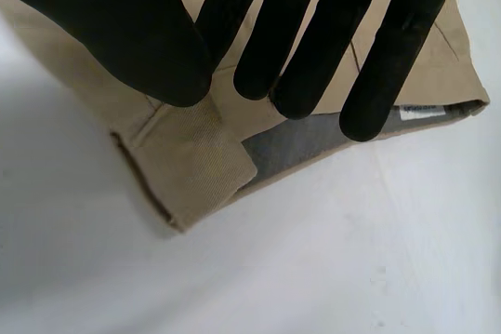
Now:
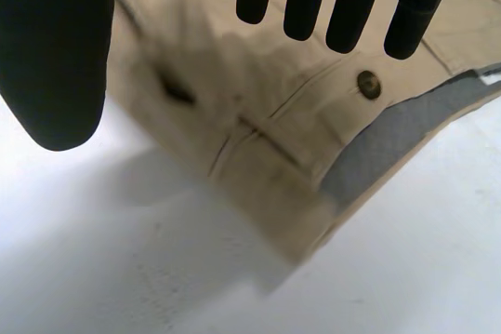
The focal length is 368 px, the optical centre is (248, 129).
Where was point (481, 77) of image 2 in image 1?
[400, 111]
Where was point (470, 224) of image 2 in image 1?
[327, 245]
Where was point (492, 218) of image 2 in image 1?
[349, 243]
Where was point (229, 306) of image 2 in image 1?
[57, 270]
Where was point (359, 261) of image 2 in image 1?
[206, 256]
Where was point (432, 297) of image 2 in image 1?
[262, 301]
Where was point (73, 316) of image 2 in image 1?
out of view
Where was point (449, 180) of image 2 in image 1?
[325, 200]
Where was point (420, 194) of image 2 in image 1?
[292, 207]
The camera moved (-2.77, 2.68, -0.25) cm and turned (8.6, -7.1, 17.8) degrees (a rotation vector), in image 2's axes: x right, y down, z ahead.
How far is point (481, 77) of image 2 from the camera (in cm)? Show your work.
Same point in image 1: (400, 111)
Lens distortion: small
Corrected for the turn = (400, 111) rotated by (-8.6, 7.1, -17.8) degrees = (450, 111)
Parallax in y = 111 - 77 = 34 px
Pixels from centre = 111 - 129 = -18 px
Depth = (focal length · move down - pixels from centre · move ahead) / parallax = (368 · 2.68 - (-18) · (-0.25)) / 34 = (986.24 - 4.5) / 34 = 981.74 / 34 = 28.9 cm
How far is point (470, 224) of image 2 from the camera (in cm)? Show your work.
Same point in image 1: (327, 245)
Lens distortion: small
Corrected for the turn = (327, 245) rotated by (-8.6, 7.1, -17.8) degrees = (426, 274)
Parallax in y = 274 - 224 = 50 px
Pixels from centre = 274 - 129 = 145 px
Depth = (focal length · move down - pixels from centre · move ahead) / parallax = (368 · 2.68 - 145 · (-0.25)) / 50 = (986.24 - (-36.25)) / 50 = 1022.49 / 50 = 20.4 cm
